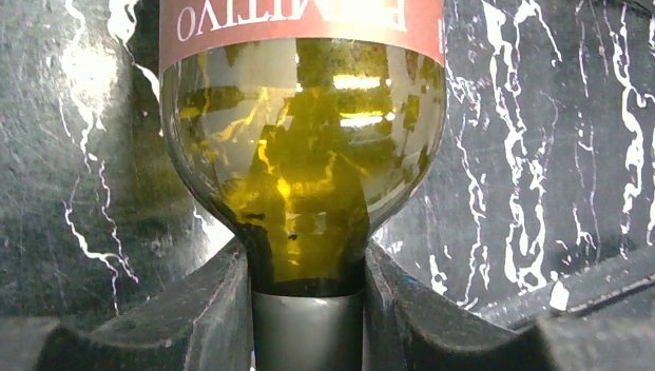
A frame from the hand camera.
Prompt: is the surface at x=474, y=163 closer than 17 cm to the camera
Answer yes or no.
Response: no

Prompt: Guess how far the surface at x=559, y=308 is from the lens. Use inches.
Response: ~13.4 in

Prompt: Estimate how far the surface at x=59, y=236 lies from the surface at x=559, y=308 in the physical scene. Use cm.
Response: ~33.2 cm

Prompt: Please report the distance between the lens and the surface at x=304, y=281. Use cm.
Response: ~10.2 cm

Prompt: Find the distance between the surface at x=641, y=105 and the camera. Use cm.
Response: ~37.5 cm

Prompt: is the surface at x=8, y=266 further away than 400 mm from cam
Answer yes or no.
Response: no

